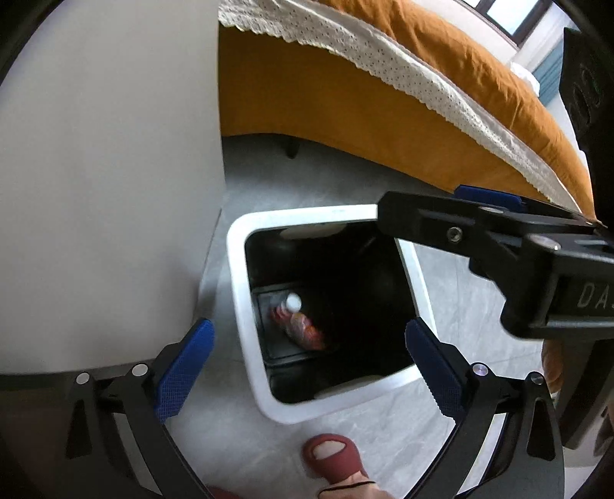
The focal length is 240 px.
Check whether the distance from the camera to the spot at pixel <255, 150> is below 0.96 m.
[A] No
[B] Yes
B

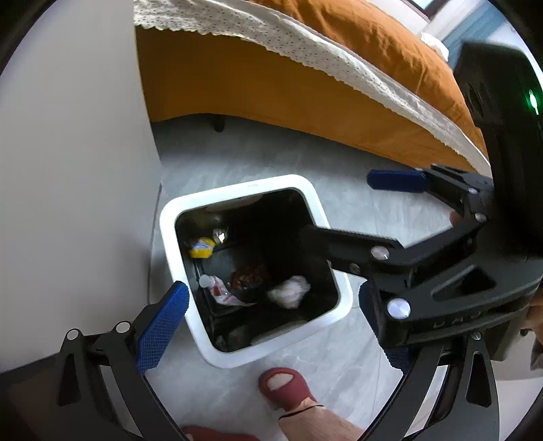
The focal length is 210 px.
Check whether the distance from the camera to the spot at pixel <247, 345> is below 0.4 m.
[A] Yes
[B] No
A

